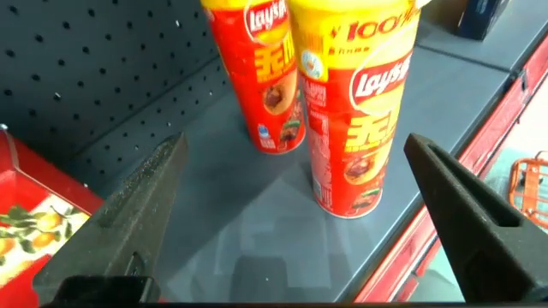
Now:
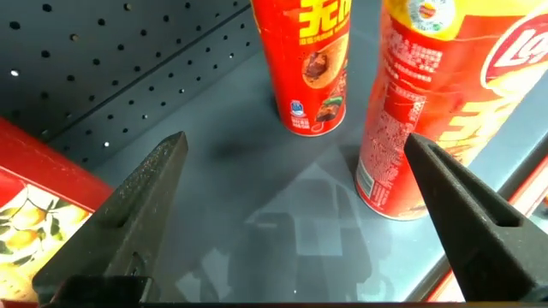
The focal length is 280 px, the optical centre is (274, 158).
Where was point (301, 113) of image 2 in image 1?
[267, 135]
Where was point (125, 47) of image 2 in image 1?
[121, 90]
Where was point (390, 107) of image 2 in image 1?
[311, 125]
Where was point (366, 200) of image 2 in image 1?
[320, 204]
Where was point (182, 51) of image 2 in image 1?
[168, 91]
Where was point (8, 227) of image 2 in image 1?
[34, 228]
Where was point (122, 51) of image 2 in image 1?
[118, 94]
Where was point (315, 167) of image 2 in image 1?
[280, 180]
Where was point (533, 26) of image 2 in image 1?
[365, 73]
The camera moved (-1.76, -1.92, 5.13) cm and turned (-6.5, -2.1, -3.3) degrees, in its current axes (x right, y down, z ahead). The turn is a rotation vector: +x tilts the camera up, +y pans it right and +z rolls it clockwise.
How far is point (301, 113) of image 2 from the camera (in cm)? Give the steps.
In image 1: (267, 135)
Lens distortion: small
With the camera's turn undone = (267, 135) rotated by (6.5, 2.1, 3.3) degrees = (280, 103)
Shift in x = 280 - 301 = -21 px
Pixels from centre = 280 - 274 = 6 px
Depth = (focal length · move right - pixels from centre · move ahead) / shift = (280 · (-1.76) - 6 · 5.13) / (-21) = (-492.8 - 30.78) / (-21) = -523.58 / (-21) = 24.9 cm
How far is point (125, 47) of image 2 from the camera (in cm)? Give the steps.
In image 1: (121, 90)
Lens distortion: small
With the camera's turn undone = (121, 90) rotated by (6.5, 2.1, 3.3) degrees = (134, 48)
Shift in x = 134 - 125 = 9 px, too small to triangulate
Estimated depth ≈ 24.7 cm
